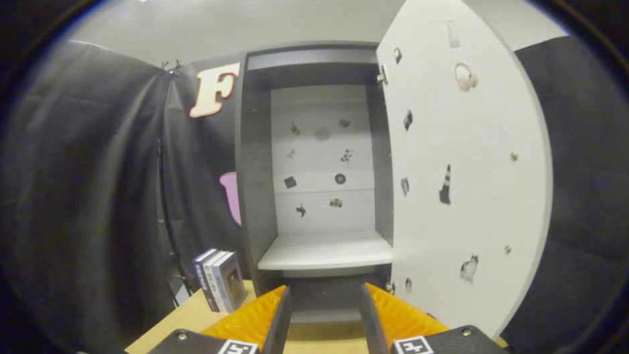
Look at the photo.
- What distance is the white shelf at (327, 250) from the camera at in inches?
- Along the camera's viewing axis, the white shelf at (327, 250) is 21.6 inches out.
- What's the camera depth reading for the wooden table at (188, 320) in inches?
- Relative to the camera, the wooden table at (188, 320) sits at a depth of 20.2 inches.
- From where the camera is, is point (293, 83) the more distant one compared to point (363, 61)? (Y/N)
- Y
